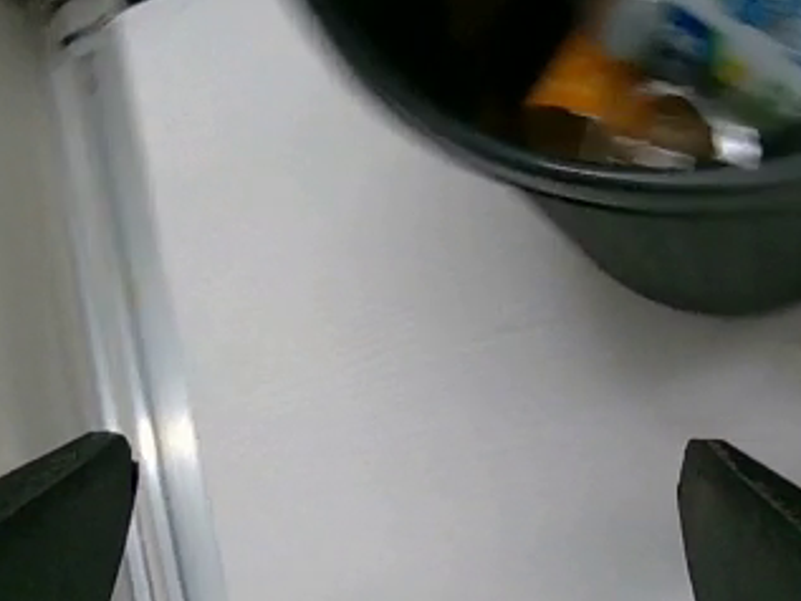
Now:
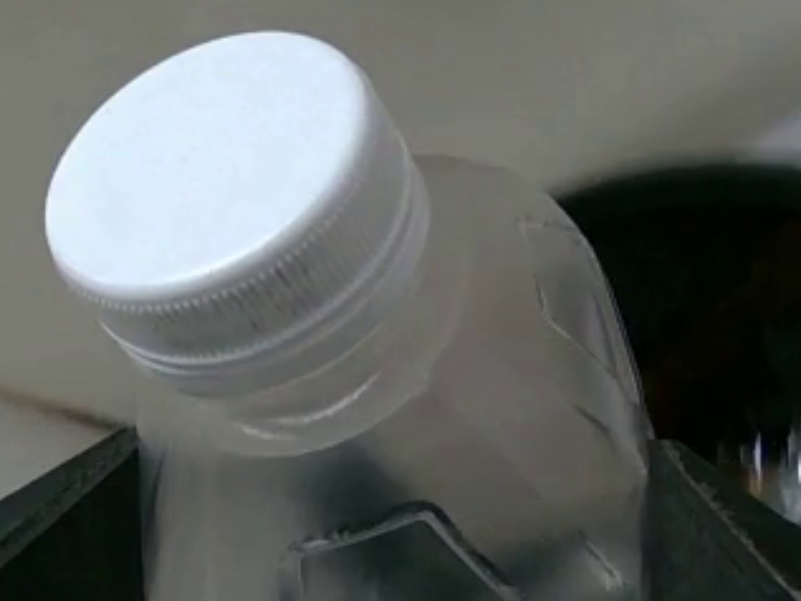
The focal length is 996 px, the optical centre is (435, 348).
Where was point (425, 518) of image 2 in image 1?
moved
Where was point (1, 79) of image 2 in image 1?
out of view
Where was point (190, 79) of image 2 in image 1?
moved
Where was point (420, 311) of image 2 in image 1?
out of view
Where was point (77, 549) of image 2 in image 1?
on the gripper
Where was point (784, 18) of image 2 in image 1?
out of view
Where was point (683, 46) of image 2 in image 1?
out of view
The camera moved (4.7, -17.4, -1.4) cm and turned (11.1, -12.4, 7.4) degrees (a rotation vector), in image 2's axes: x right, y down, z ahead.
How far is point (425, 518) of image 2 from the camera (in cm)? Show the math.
In image 1: it moved, so can't triangulate
Estimated depth ≈ 12.2 cm
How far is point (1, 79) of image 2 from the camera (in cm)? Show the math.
In image 1: out of view, so can't triangulate
Estimated depth ≈ 39.6 cm
